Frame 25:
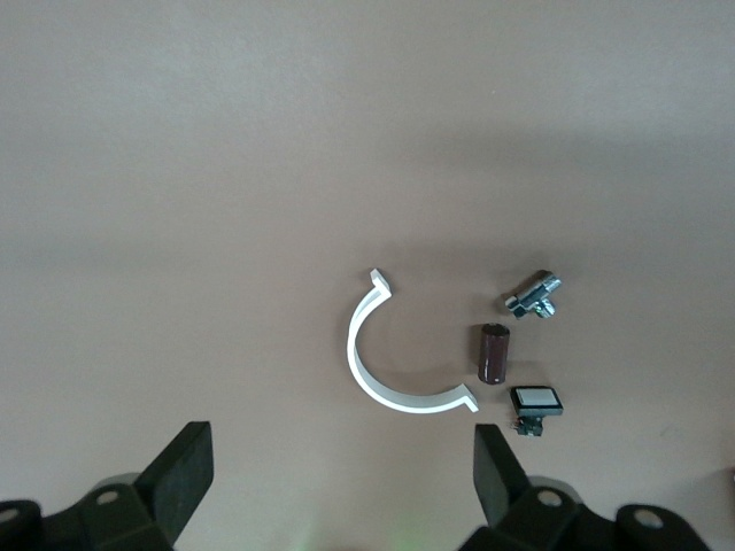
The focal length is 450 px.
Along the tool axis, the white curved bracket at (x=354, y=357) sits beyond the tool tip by 31.6 cm.
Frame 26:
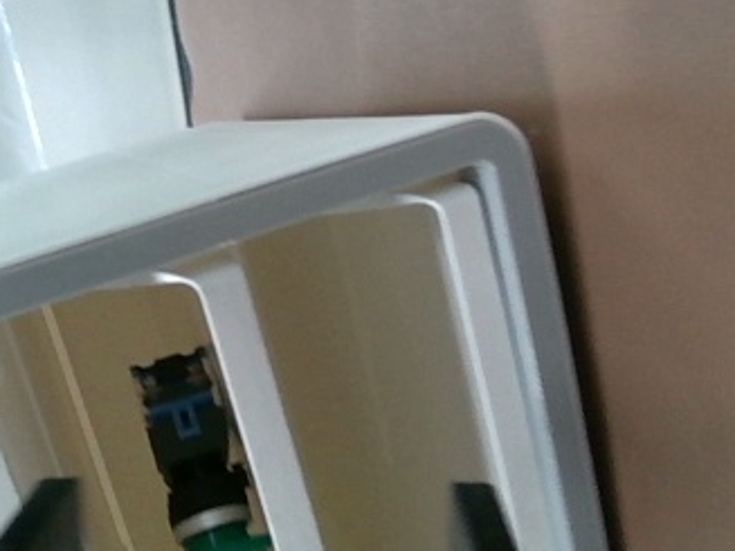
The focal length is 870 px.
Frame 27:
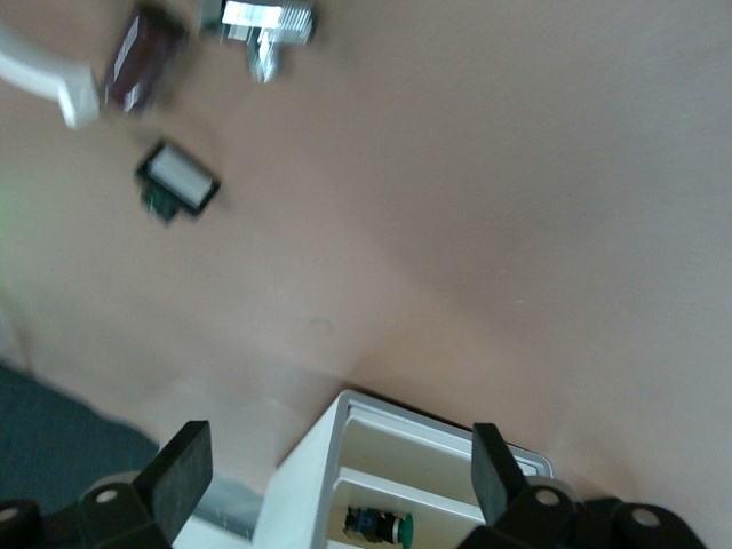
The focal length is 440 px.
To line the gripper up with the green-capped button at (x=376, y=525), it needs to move 1.8 cm to the right.
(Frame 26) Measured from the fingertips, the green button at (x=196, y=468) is 16.2 cm away.
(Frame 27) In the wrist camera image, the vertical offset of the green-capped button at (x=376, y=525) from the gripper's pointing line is 26.0 cm down.
